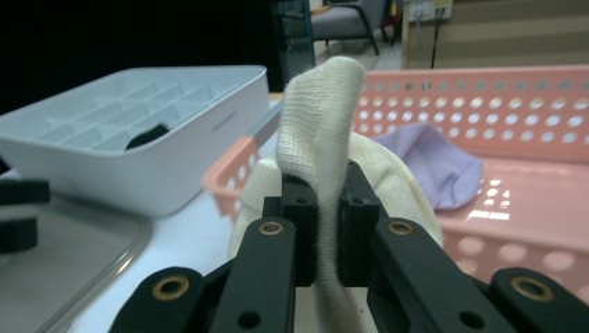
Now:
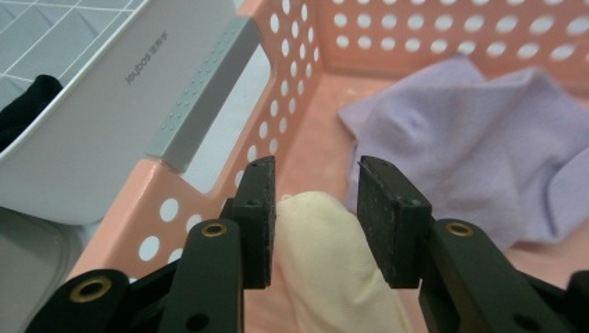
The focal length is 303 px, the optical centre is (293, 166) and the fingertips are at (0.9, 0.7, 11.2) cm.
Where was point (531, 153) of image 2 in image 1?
[440, 171]
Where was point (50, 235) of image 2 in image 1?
[130, 225]
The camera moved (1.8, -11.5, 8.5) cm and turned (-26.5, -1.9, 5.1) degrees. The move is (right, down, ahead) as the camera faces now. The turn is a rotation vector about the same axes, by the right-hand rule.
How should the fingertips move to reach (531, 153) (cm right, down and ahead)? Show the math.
In image 1: (440, 171)
Lens distortion: small
Corrected for the turn = (440, 171) rotated by (26.5, 1.9, -5.1) degrees = (465, 3)
Shift in y = 3 − 153 = -150 px
Pixels from centre = 3 − 166 = -163 px
Depth = (focal length × move down − pixels from centre × move ahead) ÷ shift = (303 × (-11.5) − (-163) × 8.5) ÷ (-150) = (-3484.5 − (-1385.5)) ÷ (-150) = -2099 ÷ (-150) = 14.0 cm
Right of the camera = (x − centre x) × depth ÷ focal length = (531 − 293) × 14.0 ÷ 303 = 11.0 cm
Down from the camera = (y − centre y) × depth ÷ focal length = (153 − 166) × 14.0 ÷ 303 = -0.6 cm
Offset = (right, down, depth) − fingertips = (11.0, -0.6, 14.0) − (0.9, 0.7, 11.2) = (10.1, -1.3, 2.8) cm
Between the fingers? no
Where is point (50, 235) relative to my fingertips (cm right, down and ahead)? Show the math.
In image 1: (130, 225)
Lens distortion: small
Corrected for the turn = (130, 225) rotated by (26.5, 1.9, -5.1) degrees = (141, 97)
Shift in y = 97 − 235 = -138 px
Pixels from centre = 97 − 166 = -69 px
Depth = (focal length × move down − pixels from centre × move ahead) ÷ shift = (303 × (-11.5) − (-69) × 8.5) ÷ (-138) = (-3484.5 − (-586.5)) ÷ (-138) = -2898 ÷ (-138) = 21.0 cm
Right of the camera ≈ -17.1 cm
Down from the camera ≈ 4.8 cm
Offset = (right, down, depth) − fingertips = (-17.1, 4.8, 21.0) − (0.9, 0.7, 11.2) = (-18.0, 4.1, 9.8) cm
Between the fingers? no
